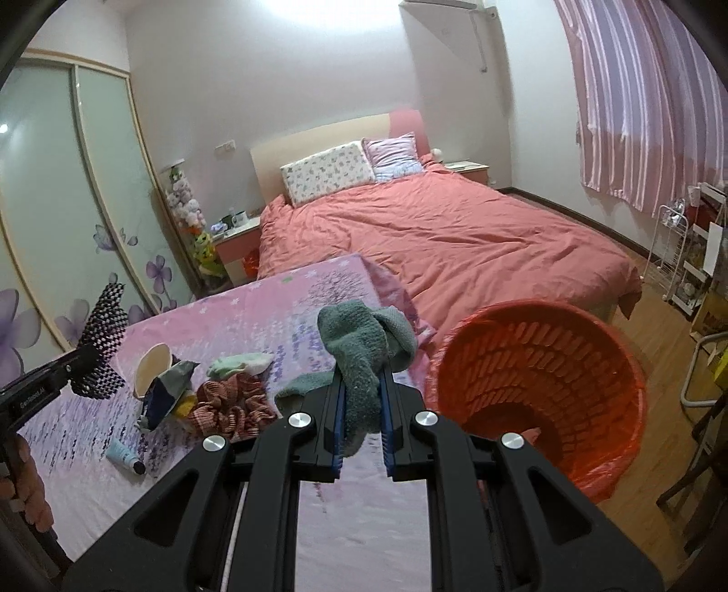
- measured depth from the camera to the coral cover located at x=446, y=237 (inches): 44.4
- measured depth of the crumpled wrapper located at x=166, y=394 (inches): 10.3
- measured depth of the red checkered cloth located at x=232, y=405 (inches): 9.8
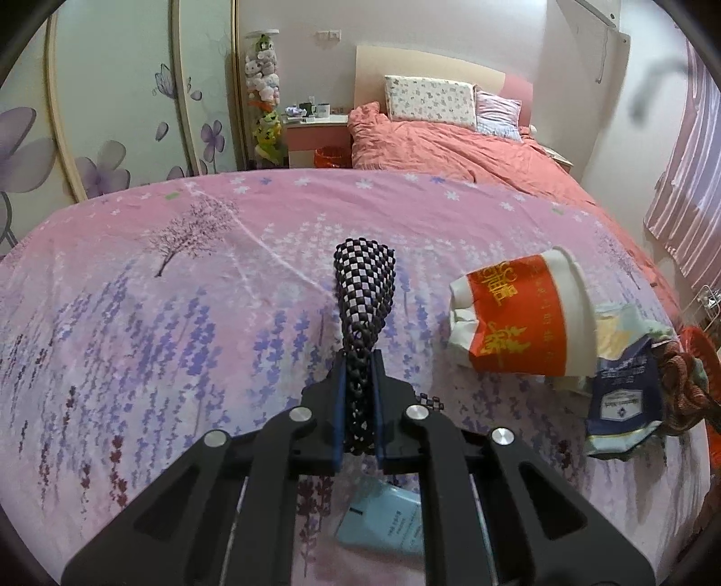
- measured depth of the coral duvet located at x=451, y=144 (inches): 52.2
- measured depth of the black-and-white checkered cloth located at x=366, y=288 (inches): 5.1
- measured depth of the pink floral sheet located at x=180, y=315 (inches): 6.9
